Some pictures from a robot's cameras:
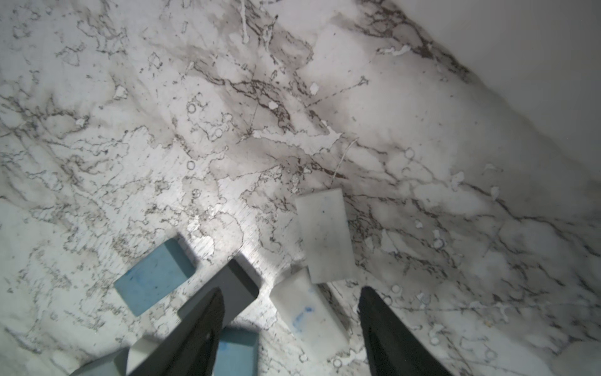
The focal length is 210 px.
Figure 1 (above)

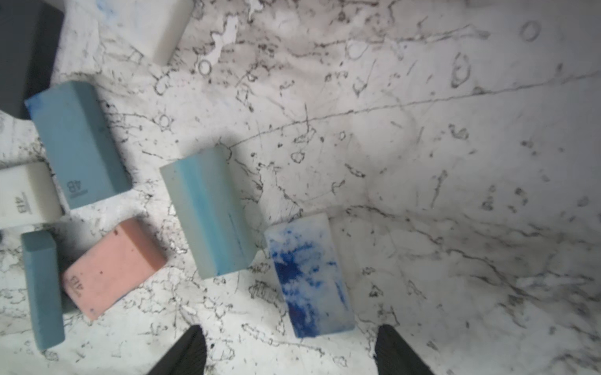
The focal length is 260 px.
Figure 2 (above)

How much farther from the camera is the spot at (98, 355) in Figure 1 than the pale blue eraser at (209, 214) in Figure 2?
49 millimetres.
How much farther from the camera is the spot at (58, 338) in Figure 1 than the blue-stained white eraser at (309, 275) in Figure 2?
48 millimetres.
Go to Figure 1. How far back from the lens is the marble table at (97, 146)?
136 millimetres.
